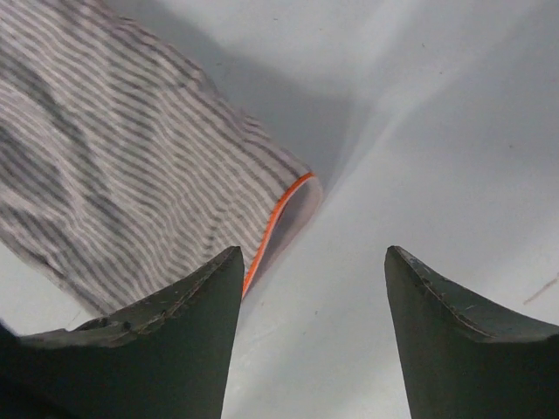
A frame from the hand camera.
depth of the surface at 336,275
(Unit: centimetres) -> 21.3 cm
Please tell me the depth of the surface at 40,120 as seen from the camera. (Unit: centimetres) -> 25.3 cm
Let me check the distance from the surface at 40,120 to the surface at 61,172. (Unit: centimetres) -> 3.6 cm
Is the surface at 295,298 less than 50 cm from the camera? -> yes
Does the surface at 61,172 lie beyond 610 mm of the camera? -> no
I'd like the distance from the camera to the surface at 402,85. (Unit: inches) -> 7.3 in
